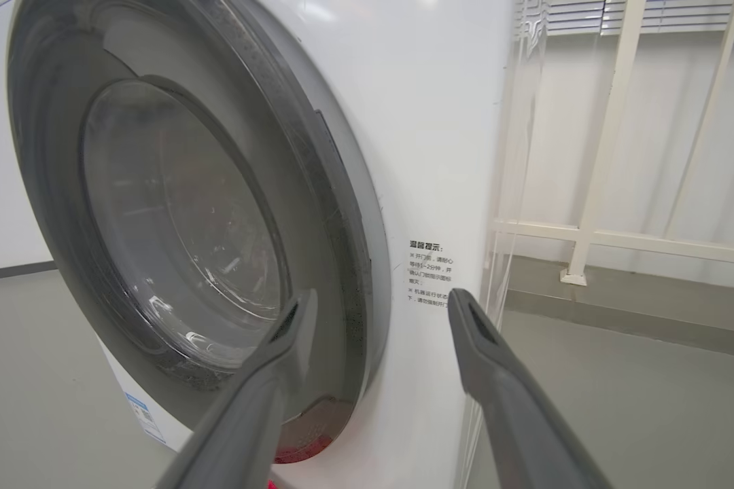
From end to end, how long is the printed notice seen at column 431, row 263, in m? 0.052 metres
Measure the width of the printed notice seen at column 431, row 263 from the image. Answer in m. 0.037 metres
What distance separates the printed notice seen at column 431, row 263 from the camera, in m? 0.250 metres
